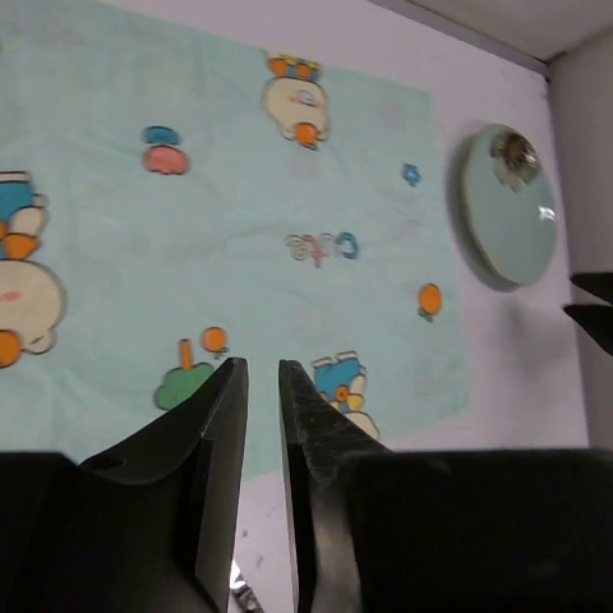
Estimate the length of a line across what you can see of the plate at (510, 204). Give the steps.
Real span ≈ 19.9 cm
Opposite edges: (501, 126), (518, 286)
Span in the image = √((518 − 501)² + (286 − 126)²) = 161 px
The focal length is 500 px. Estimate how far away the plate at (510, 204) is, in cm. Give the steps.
Distance = focal length × real span / span in the image = 500 × 19.9 / 161 = 61.8 cm
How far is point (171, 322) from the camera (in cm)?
35.9
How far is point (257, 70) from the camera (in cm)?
42.5
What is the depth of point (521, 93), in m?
0.69
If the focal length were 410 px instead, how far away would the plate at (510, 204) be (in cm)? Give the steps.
Distance = focal length × real span / span in the image = 410 × 19.9 / 161 = 50.7 cm
